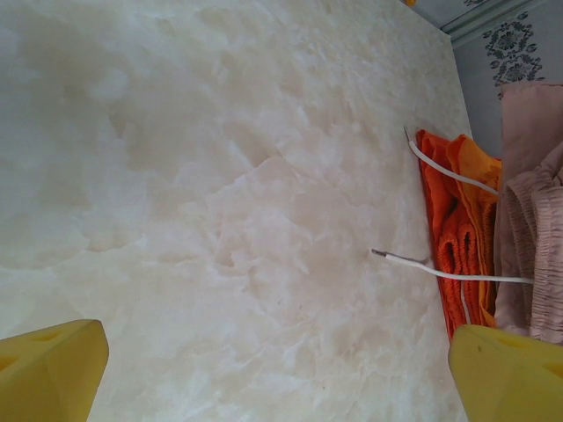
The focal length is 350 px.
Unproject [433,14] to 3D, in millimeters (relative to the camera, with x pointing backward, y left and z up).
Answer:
(-605, -278, 352)

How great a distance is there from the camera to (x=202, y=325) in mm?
203

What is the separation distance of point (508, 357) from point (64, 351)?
0.098m

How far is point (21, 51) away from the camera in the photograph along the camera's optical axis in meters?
0.167

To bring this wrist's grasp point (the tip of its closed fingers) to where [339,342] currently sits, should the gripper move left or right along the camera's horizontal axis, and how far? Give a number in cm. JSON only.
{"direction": "right", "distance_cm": 5.0}

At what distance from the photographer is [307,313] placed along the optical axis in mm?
260

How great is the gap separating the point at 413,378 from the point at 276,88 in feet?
0.991

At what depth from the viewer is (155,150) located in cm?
20.4

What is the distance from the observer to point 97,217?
176 millimetres

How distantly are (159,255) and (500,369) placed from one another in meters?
0.165

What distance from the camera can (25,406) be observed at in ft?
0.217

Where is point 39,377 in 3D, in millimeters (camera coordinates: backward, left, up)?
(-70, 48, -33)

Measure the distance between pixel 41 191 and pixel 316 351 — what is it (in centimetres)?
20.6

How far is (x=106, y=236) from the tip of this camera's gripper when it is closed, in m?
0.123

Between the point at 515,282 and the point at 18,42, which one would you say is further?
the point at 515,282

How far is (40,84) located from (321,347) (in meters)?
0.244

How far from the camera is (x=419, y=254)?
0.391m

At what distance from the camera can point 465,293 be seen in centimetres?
39.6

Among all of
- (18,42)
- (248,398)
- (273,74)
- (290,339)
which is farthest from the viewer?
(273,74)

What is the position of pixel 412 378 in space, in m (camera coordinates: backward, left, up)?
(-0.337, -0.134, -0.162)

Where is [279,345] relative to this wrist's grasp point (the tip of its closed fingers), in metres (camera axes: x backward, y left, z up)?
(-0.144, -0.002, -0.057)

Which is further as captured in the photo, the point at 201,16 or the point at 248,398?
the point at 201,16

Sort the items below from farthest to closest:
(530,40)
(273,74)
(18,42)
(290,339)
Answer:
(530,40), (273,74), (290,339), (18,42)

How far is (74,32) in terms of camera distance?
0.185m

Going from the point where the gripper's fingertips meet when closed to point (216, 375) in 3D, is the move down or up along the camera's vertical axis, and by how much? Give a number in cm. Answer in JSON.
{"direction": "down", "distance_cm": 6.1}

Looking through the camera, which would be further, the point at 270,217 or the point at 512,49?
the point at 512,49
